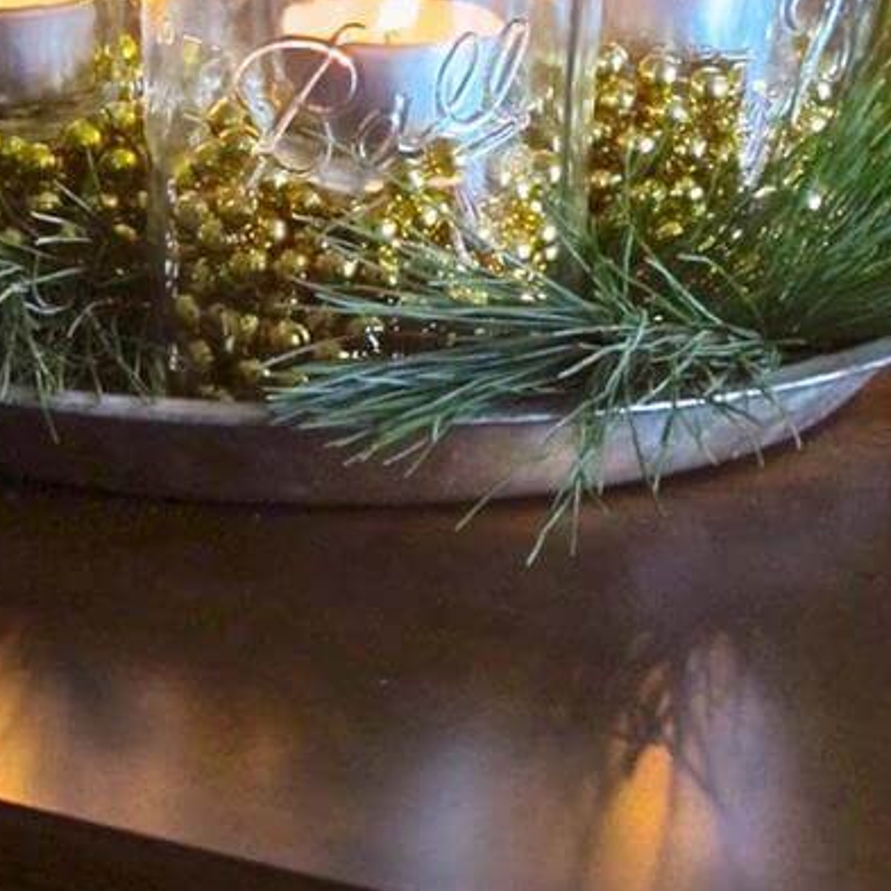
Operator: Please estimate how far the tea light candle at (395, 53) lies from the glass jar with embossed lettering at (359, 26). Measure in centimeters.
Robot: 1 cm.
